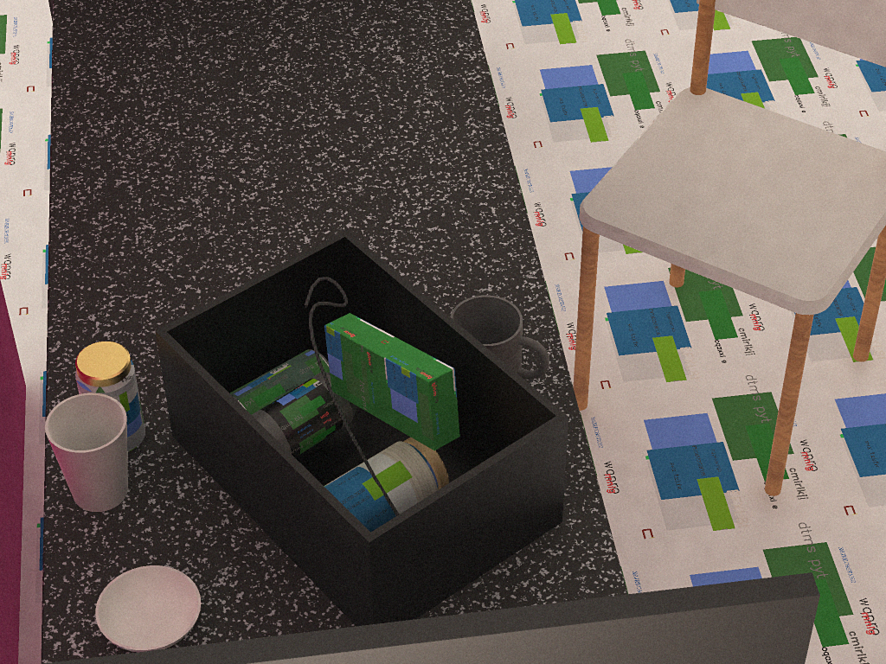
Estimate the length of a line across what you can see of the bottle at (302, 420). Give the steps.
True size ≈ 6.4 cm
Edge pixels: (286, 394), (317, 443)
Apparent size = √((317 - 286)² + (443 - 394)²) = 58 px
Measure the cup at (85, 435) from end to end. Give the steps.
True size ≈ 13.0 cm
Edge pixels: (85, 393), (87, 510)
Apparent size = √((87 - 85)² + (510 - 393)²) = 117 px
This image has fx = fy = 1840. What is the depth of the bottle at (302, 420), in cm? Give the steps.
Distance from the camera = focal length × true size / apparent size = 1840 × 6.4 / 58 = 203.0 cm
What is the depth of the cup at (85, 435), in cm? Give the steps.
Distance from the camera = focal length × true size / apparent size = 1840 × 13.0 / 117 = 204.4 cm
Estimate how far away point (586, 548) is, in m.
2.00
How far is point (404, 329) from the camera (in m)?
2.09
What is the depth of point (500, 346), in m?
2.10
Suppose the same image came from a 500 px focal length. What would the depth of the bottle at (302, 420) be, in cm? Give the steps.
Distance from the camera = focal length × true size / apparent size = 500 × 6.4 / 58 = 55.2 cm
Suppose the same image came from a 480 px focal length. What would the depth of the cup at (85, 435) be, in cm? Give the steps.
Distance from the camera = focal length × true size / apparent size = 480 × 13.0 / 117 = 53.3 cm
